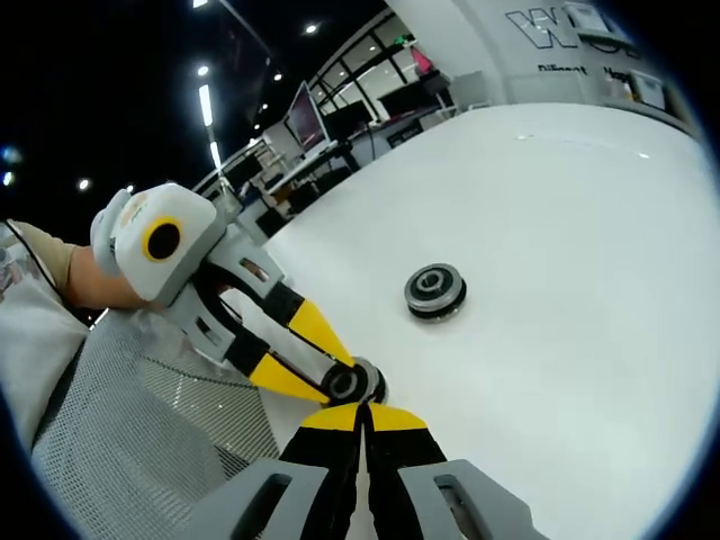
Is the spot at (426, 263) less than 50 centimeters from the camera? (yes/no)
Yes.
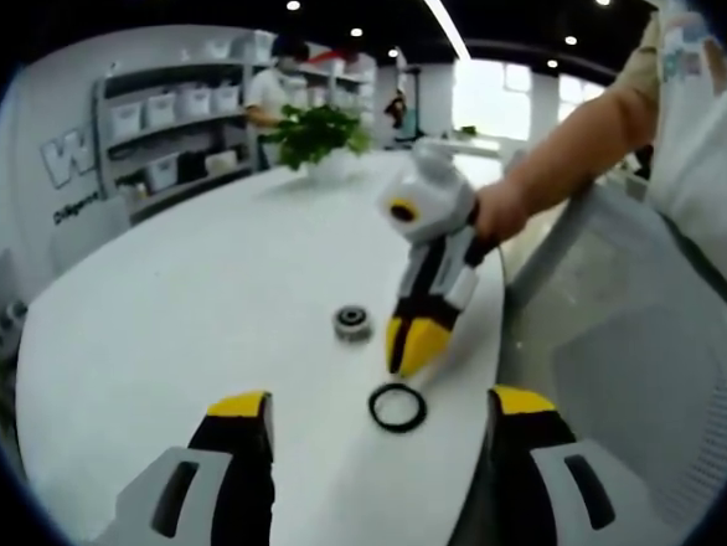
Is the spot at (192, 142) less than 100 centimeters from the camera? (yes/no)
No.
